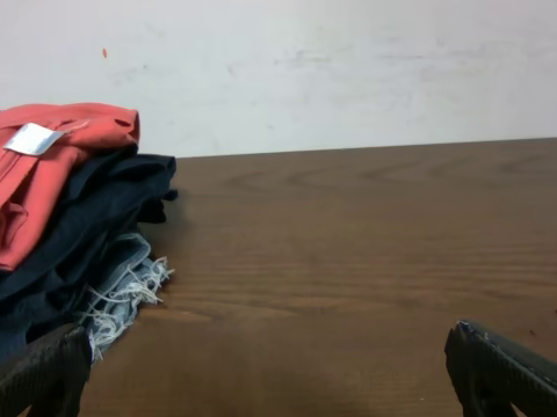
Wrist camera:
the point at x=84, y=326 depth value - 27.9cm
the point at x=117, y=117 depth - 34.1cm
d(the point at x=84, y=326, the point at x=234, y=338) - 11.5cm
the point at x=342, y=357 depth value - 28.2cm
farther from camera (the point at x=207, y=213 vs the point at x=234, y=338) - the point at x=207, y=213
straight-line distance the point at x=442, y=130 to the point at x=117, y=117 - 49.1cm
the point at x=30, y=323 z distance from camera - 21.5cm
